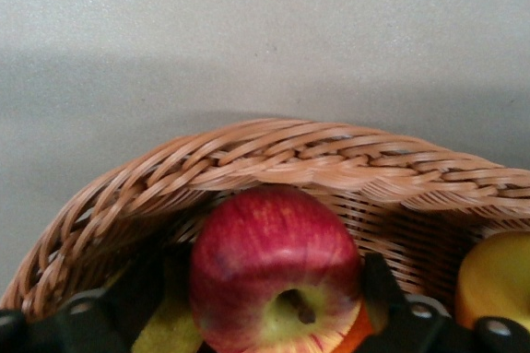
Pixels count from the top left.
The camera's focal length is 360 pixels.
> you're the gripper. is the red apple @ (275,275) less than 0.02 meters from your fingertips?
Nope
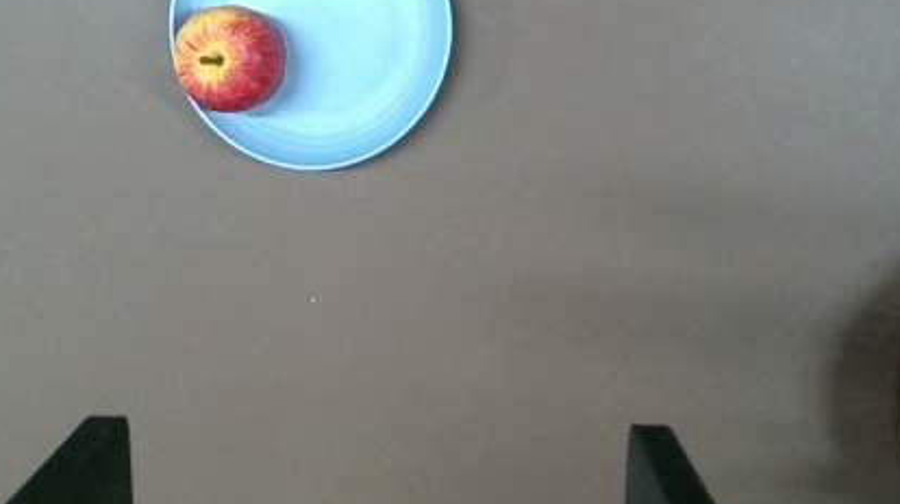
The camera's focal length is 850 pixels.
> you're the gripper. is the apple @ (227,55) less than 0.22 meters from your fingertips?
Nope
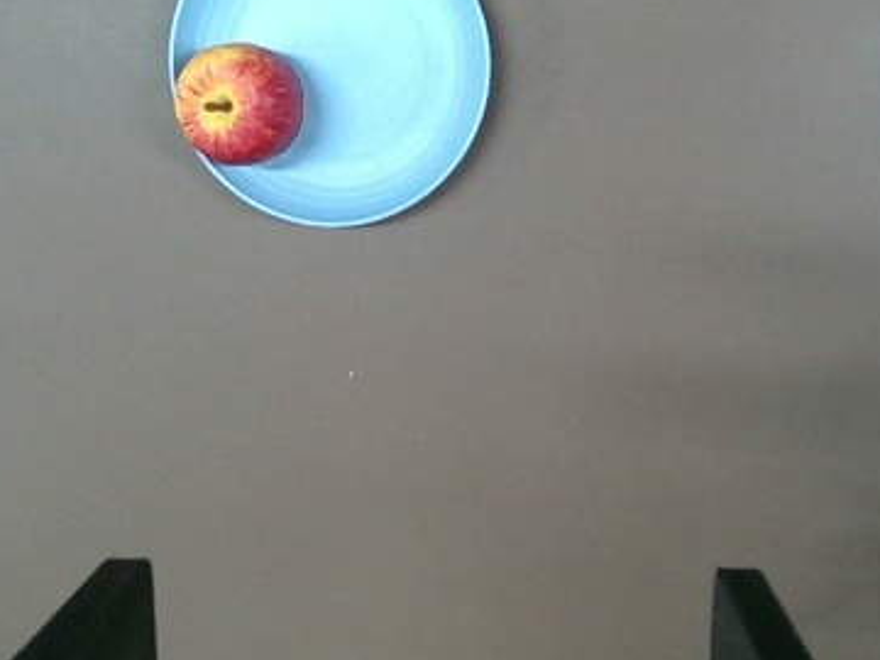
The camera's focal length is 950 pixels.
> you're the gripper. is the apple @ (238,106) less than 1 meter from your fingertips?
Yep
